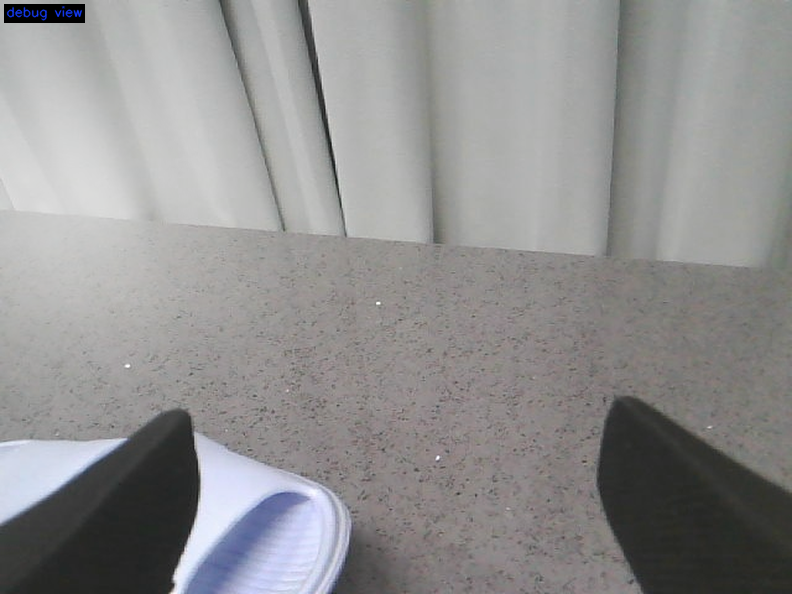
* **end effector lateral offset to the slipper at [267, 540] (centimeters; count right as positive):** -5.8
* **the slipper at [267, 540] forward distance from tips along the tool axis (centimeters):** 11.6
